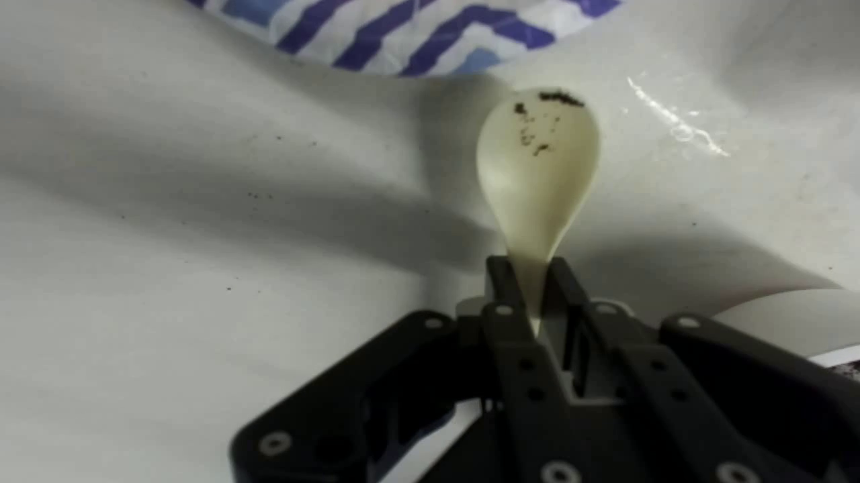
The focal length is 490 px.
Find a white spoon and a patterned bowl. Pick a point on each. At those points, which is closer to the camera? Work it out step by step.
White spoon: pixel (530, 178), depth: about 15.1 cm
Patterned bowl: pixel (431, 34), depth: about 10.4 cm
Comparison: 10.4 < 15.1
Answer: patterned bowl
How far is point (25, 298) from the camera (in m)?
0.211
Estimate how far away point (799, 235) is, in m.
0.180
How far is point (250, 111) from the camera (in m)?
0.156
